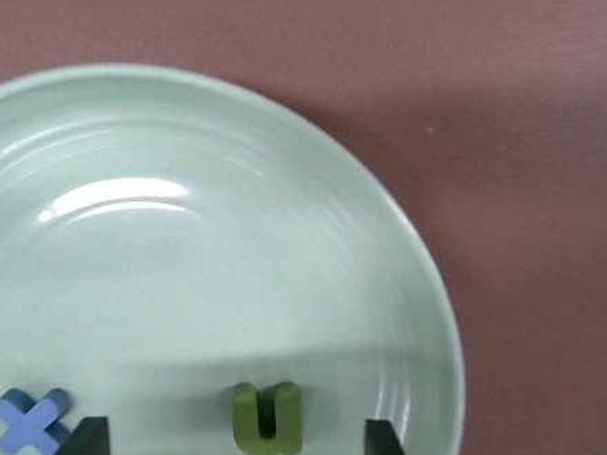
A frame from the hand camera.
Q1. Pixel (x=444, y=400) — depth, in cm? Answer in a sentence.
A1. The range from the camera to pixel (x=444, y=400) is 15.8 cm.

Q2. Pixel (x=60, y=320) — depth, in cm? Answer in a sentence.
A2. The range from the camera to pixel (x=60, y=320) is 17.8 cm.

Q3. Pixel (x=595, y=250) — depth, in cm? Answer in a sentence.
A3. The range from the camera to pixel (x=595, y=250) is 17.7 cm.

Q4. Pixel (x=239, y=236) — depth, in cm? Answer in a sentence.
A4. The range from the camera to pixel (x=239, y=236) is 17.3 cm.

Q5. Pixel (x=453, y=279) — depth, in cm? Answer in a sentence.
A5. The range from the camera to pixel (x=453, y=279) is 17.9 cm.

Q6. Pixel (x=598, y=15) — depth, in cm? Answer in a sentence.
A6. The range from the camera to pixel (x=598, y=15) is 16.6 cm.

